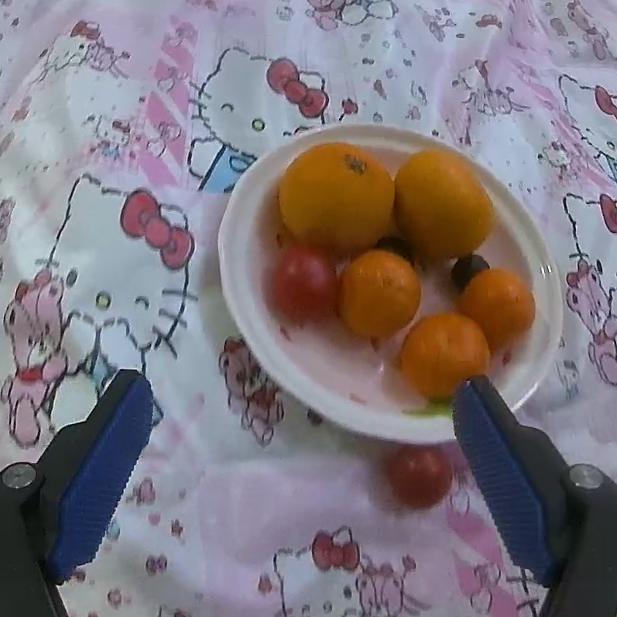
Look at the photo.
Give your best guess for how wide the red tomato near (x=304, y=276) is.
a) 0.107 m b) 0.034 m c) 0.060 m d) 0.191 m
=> b
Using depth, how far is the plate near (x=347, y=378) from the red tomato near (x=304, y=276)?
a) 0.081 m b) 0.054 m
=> b
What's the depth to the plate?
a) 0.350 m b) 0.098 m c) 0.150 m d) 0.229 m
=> d
